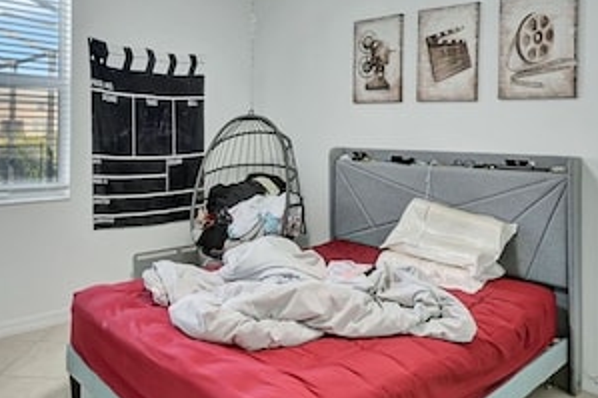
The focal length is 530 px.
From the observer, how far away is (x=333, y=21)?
3854 mm

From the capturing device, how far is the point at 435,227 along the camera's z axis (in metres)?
3.08

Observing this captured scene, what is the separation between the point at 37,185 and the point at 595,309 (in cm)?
323

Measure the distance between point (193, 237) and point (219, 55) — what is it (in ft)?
4.83

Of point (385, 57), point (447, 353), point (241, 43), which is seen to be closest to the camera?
point (447, 353)

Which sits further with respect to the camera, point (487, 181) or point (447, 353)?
point (487, 181)

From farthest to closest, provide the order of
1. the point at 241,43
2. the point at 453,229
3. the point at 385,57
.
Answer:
1. the point at 241,43
2. the point at 385,57
3. the point at 453,229

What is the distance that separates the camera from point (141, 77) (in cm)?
370

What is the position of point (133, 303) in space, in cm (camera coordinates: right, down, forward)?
(-73, 44, 234)

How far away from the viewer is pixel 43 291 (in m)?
3.39

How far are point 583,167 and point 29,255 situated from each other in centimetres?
320

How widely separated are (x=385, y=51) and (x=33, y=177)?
8.04 feet

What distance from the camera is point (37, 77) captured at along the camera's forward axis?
3199 millimetres

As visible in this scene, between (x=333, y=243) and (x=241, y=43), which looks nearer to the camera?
(x=333, y=243)

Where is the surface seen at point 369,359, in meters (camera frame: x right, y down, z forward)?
(0.22, 0.52, 1.91)

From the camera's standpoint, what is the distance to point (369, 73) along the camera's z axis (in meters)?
3.67

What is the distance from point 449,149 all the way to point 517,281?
85cm

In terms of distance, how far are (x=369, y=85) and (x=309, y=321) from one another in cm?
208

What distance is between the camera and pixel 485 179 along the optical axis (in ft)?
10.1

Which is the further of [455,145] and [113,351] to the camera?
[455,145]

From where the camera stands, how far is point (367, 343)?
6.74 ft

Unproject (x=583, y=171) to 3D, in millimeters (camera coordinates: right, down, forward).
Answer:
(1422, -165, 2847)

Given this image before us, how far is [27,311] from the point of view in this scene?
3.33 metres
